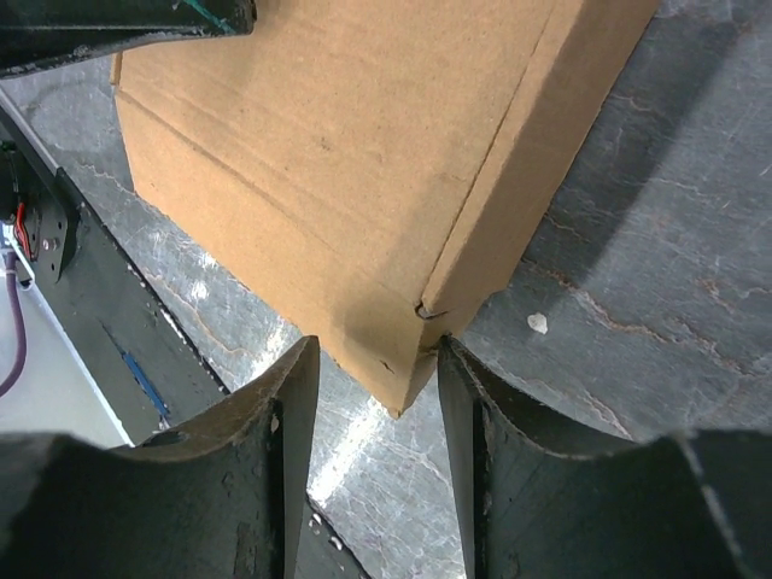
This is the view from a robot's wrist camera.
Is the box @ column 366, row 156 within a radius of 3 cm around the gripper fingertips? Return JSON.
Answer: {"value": false}
